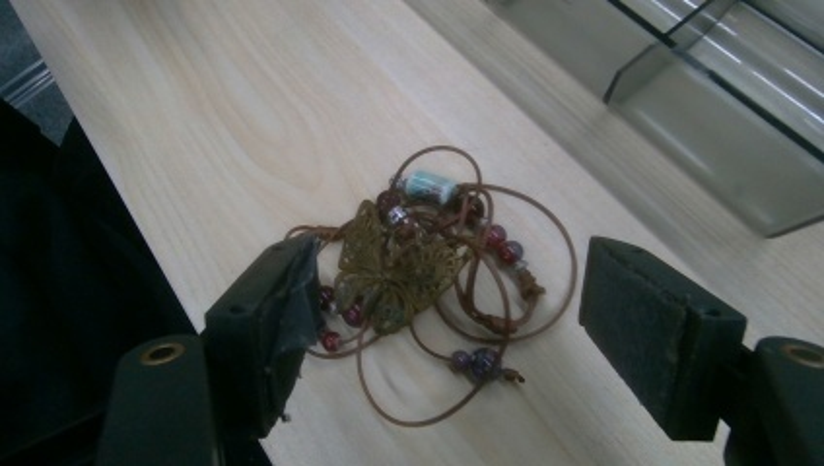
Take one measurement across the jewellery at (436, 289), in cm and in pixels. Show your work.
True size ≈ 6.7 cm
Endpoints: (379, 196), (492, 379)
Size in pixels = sqrt((492 - 379)^2 + (379 - 196)^2) = 215 px
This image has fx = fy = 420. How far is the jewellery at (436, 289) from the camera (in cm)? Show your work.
Depth = focal length * true size / size in pixels = 420 * 6.7 / 215 = 13.1 cm
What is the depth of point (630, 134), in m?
0.142
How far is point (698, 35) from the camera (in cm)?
14.8
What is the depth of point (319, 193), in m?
0.153
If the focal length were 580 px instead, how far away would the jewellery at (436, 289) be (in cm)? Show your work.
Depth = focal length * true size / size in pixels = 580 * 6.7 / 215 = 18.1 cm
